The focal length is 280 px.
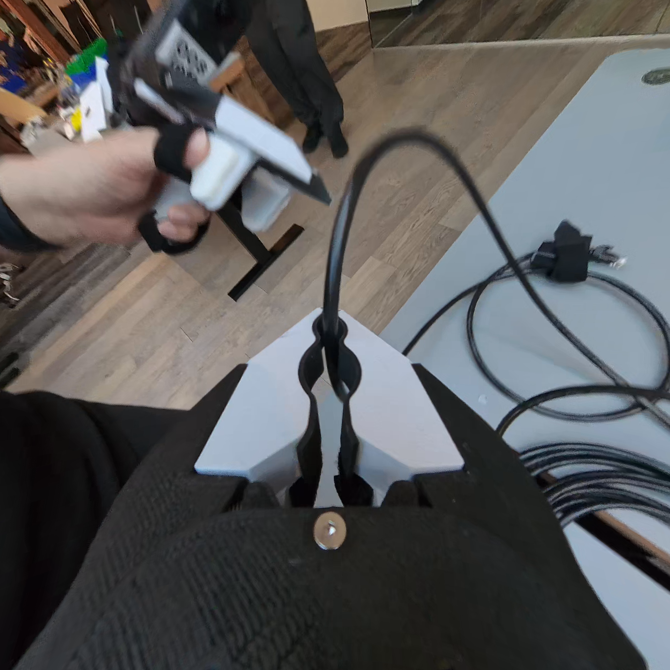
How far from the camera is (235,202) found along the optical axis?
225mm

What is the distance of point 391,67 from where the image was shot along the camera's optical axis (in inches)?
86.03

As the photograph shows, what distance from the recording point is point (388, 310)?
1.207 m

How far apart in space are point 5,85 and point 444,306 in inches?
241.03

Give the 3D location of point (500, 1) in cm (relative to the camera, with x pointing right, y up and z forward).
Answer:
(125.3, 252.7, 212.8)

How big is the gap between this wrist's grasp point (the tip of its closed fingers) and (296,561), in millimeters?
118

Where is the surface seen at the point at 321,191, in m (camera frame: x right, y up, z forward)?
(-0.009, 0.095, 0.187)

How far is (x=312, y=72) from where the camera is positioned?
1.501 m

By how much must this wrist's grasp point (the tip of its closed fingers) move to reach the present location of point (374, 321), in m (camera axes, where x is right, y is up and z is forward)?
(0.171, 0.043, 1.049)

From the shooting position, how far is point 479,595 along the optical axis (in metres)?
0.043

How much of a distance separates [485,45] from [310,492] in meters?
2.866

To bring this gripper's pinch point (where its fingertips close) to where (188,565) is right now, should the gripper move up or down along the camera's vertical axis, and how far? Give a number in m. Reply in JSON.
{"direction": "down", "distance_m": 0.051}

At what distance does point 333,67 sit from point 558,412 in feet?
11.133

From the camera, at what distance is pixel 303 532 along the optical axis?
5.0 cm

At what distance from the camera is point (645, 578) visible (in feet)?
0.605

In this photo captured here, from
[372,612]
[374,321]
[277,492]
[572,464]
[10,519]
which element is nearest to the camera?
[372,612]

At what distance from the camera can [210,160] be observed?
17.3cm

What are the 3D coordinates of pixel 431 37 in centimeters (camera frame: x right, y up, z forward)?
(76.1, 233.8, 221.0)

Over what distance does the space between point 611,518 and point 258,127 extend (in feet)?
1.155

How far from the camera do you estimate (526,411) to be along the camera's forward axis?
0.248 metres

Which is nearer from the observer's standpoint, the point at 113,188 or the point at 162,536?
the point at 162,536

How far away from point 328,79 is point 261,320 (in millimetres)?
1396

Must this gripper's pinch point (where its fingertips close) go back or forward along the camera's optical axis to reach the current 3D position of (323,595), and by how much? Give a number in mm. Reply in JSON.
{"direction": "back", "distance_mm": 110}

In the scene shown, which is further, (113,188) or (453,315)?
(453,315)

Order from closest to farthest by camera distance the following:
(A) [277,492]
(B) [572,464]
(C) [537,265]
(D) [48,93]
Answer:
(A) [277,492], (B) [572,464], (C) [537,265], (D) [48,93]

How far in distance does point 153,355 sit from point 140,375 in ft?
0.399

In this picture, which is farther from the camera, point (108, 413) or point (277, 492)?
point (108, 413)
